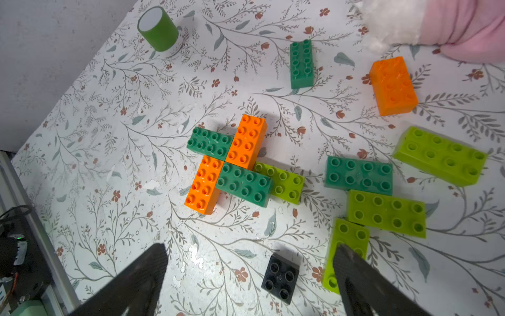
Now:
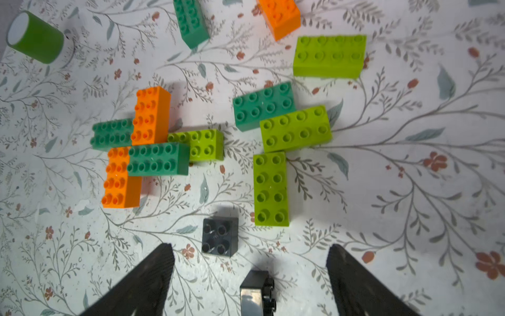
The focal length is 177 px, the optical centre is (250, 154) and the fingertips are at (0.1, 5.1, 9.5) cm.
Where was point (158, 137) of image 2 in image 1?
[250, 164]
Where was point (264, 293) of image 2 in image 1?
out of view
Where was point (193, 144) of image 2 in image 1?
[279, 182]
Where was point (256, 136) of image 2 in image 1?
[337, 196]
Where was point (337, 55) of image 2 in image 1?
[451, 162]
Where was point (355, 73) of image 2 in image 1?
[462, 184]
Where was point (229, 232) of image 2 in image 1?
[294, 280]
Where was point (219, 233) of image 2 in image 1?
[286, 278]
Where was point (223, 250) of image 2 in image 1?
[286, 295]
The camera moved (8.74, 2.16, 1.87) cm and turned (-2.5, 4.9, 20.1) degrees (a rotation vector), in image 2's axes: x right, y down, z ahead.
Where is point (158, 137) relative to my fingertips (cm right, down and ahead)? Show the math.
In image 1: (250, 164)
Lens distortion: small
Corrected for the turn = (250, 164) rotated by (2.5, -4.9, -20.1) degrees = (237, 158)
Shift in x = 237 − 158 = 79 px
Pixels from centre = 237 − 250 = -13 px
Depth = (focal length × move right − pixels from centre × move ahead) ÷ shift = (177 × 8.74 − (-13) × 1.87) ÷ 79 = (1546.98 − (-24.31)) ÷ 79 = 1571.29 ÷ 79 = 19.9 cm
Right of the camera = (x − centre x) × depth ÷ focal length = (158 − 250) × 19.9 ÷ 177 = -10.3 cm
Down from the camera = (y − centre y) × depth ÷ focal length = (137 − 154) × 19.9 ÷ 177 = -1.9 cm
From the fingertips = (right, down, depth) − fingertips = (-10.3, -1.9, 19.9) − (0.1, 5.1, 9.5) = (-10.4, -7.0, 10.4) cm
Between the fingers? no
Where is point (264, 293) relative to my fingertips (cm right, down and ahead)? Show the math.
In image 1: out of view, so can't triangulate
Depth by eye ≈ 14.7 cm
Right of the camera ≈ 1.2 cm
Down from the camera ≈ 10.8 cm
From the fingertips = (right, down, depth) − fingertips = (1.2, 10.8, 14.7) − (0.1, 5.1, 9.5) = (1.1, 5.7, 5.2) cm
Between the fingers? no
